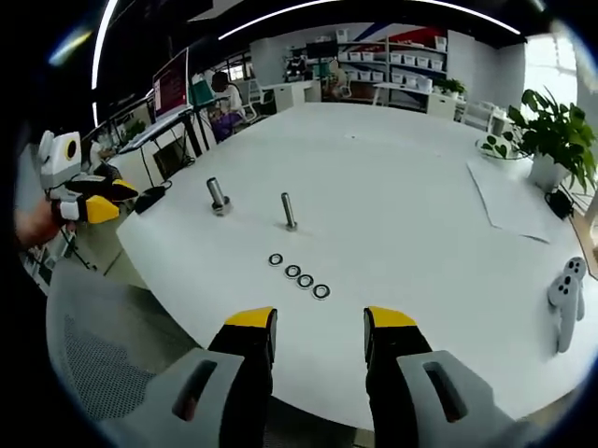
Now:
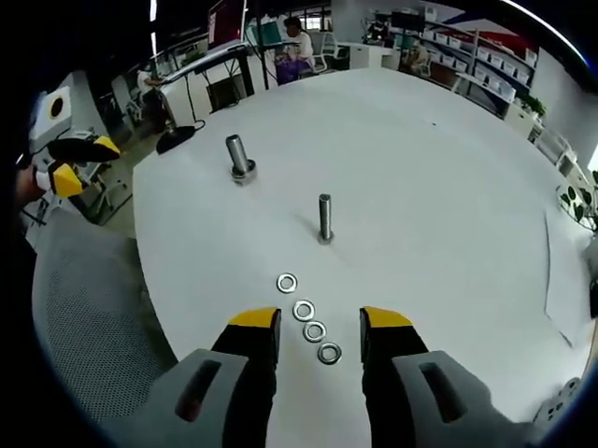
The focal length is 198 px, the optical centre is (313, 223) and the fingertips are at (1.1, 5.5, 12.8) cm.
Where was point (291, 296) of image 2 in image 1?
[280, 266]
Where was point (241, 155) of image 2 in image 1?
[218, 192]
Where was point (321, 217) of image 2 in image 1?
[286, 213]
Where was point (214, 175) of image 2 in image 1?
[197, 214]
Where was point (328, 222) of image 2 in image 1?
[291, 215]
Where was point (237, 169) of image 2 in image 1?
[217, 204]
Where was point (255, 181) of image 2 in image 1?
[232, 210]
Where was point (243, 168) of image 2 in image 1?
[221, 202]
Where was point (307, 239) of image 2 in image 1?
[279, 231]
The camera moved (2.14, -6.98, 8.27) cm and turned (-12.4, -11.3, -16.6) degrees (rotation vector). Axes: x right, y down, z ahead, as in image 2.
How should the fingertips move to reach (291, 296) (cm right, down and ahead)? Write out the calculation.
In image 1: (280, 266)
Lens distortion: small
Without the rotation = (280, 266) rotated by (12.4, 11.3, 16.6) degrees = (315, 217)
Shift in y = 217 − 296 = -79 px
Pixels from centre = 217 − 223 = -6 px
Depth = (focal length × move down − pixels from centre × move ahead) ÷ shift = (198 × (-6.98) − (-6) × 8.27) ÷ (-79) = (-1382.04 − (-49.62)) ÷ (-79) = -1332.42 ÷ (-79) = 16.9 cm
Right of the camera ≈ -1.9 cm
Down from the camera ≈ 6.6 cm
From the fingertips = (right, down, depth) − fingertips = (-1.9, 6.6, 16.9) − (1.1, 5.5, 12.8) = (-3.0, 1.1, 4.1) cm
Between the fingers? no
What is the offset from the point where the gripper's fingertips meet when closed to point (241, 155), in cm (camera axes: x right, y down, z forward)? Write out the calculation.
In image 1: (218, 192)
Lens distortion: too large to triangulate
Estimated depth ≈ 22.7 cm
Right of the camera ≈ -9.1 cm
Down from the camera ≈ -8.5 cm
From the fingertips = (right, down, depth) − fingertips = (-9.1, -8.5, 22.7) − (1.1, 5.5, 12.8) = (-10.2, -14.0, 9.9) cm
Between the fingers? no
